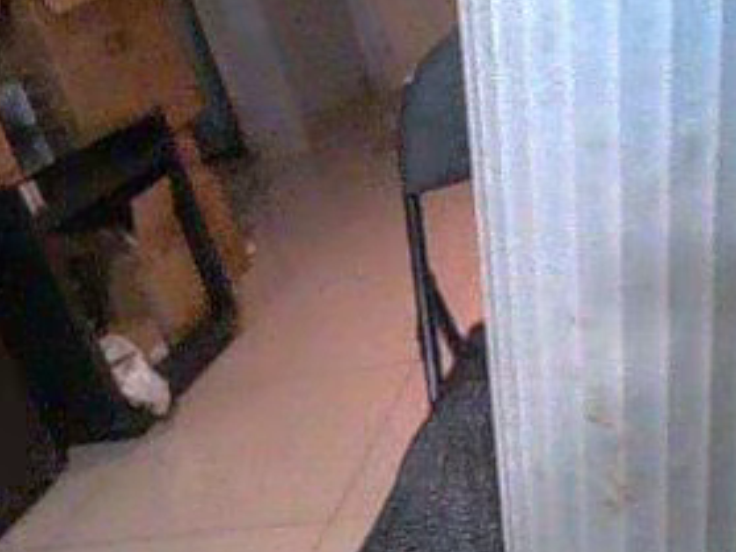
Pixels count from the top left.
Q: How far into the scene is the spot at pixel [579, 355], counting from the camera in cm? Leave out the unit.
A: 5.9
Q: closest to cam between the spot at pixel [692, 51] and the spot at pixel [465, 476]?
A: spot at pixel [692, 51]
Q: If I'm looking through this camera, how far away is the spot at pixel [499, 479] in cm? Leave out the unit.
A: 7.1
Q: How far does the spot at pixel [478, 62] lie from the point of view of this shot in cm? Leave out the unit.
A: 6.1
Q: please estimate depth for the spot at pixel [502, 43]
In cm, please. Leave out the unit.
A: 5.8
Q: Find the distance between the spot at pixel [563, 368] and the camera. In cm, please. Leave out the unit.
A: 6.0
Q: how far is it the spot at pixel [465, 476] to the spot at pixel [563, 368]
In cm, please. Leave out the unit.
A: 2.0
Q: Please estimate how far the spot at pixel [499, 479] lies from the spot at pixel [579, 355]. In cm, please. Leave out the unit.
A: 1.6
